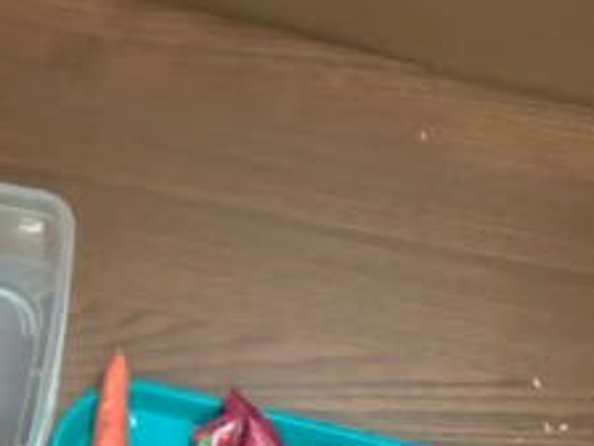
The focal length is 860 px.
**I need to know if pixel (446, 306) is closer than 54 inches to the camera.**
Yes

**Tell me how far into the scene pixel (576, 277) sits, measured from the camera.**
65.1 centimetres

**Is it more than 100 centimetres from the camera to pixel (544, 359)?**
No

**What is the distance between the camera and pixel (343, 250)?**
61.7 centimetres

